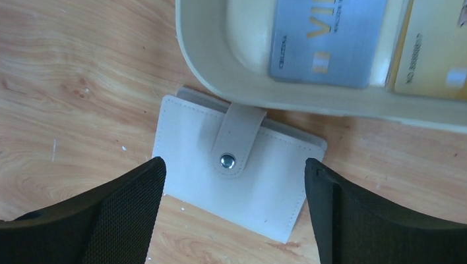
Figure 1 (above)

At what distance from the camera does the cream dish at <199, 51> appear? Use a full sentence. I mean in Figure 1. Measured from the camera, the cream dish at <199, 51> is 14.7 centimeters away.
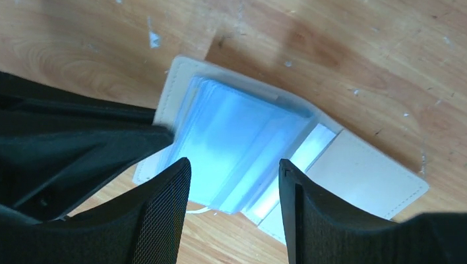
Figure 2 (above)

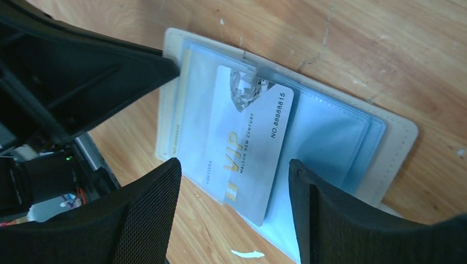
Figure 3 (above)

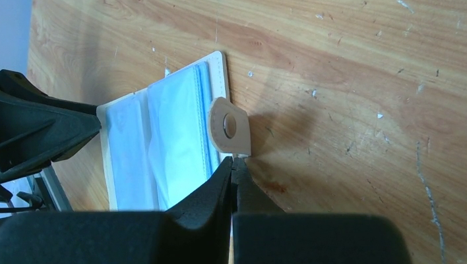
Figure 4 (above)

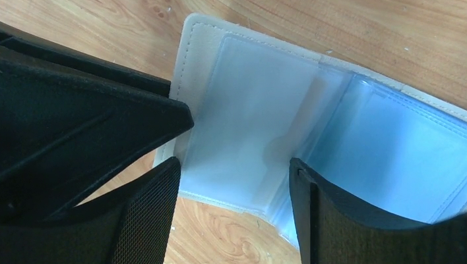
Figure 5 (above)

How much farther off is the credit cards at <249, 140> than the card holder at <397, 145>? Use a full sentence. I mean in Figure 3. The credit cards at <249, 140> sit deeper in the scene than the card holder at <397, 145>, by 4.7 centimeters.
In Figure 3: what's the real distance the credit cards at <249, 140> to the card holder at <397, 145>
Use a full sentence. The vector from the credit cards at <249, 140> to the card holder at <397, 145> has a length of 7.8 centimeters.
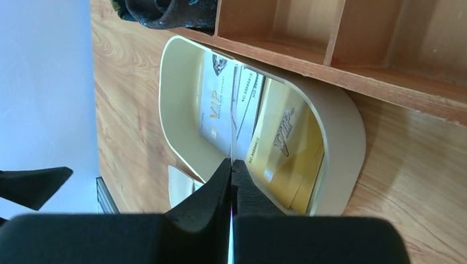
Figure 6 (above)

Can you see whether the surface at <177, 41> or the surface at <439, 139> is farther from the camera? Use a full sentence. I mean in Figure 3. When the surface at <177, 41> and the surface at <439, 139> are compared by camera distance, the farther is the surface at <177, 41>.
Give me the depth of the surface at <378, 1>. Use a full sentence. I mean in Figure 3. The surface at <378, 1> sits 11.5 centimeters from the camera.
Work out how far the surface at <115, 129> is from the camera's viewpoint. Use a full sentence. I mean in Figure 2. The camera's distance to the surface at <115, 129> comes out to 14.4 centimeters.
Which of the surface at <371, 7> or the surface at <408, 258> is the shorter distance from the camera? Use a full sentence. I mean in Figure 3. Out of the surface at <371, 7> and the surface at <408, 258>, closest to the camera is the surface at <408, 258>.
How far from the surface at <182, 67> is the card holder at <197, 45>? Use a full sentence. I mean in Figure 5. The distance from the card holder at <197, 45> to the surface at <182, 67> is 1.2 centimeters.
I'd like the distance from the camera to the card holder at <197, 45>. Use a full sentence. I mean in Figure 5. The picture puts the card holder at <197, 45> at a depth of 11.7 centimeters.
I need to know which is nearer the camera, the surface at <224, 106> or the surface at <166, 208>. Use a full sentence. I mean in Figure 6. In the comparison between the surface at <224, 106> and the surface at <166, 208>, the closer to the camera is the surface at <224, 106>.
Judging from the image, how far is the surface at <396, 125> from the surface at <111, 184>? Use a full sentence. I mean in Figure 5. In the real scene, the surface at <396, 125> and the surface at <111, 184> are separated by 20.5 centimeters, point to point.
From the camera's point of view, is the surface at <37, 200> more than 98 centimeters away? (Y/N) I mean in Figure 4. N.
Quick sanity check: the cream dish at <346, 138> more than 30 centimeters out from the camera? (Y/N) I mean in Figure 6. N.
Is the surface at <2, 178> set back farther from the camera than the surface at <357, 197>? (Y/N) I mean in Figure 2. N.
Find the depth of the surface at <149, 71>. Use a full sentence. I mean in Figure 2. The picture puts the surface at <149, 71> at a depth of 18.2 centimeters.
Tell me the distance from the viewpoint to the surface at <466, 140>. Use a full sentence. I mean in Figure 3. Looking through the camera, the surface at <466, 140> is about 10.4 centimeters away.
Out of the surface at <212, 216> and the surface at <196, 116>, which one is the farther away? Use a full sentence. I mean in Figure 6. Of the pair the surface at <212, 216> and the surface at <196, 116>, the one farther out is the surface at <196, 116>.
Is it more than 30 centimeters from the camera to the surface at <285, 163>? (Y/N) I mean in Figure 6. N.
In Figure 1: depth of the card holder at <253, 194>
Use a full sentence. The card holder at <253, 194> appears at a camera distance of 18.3 centimeters.
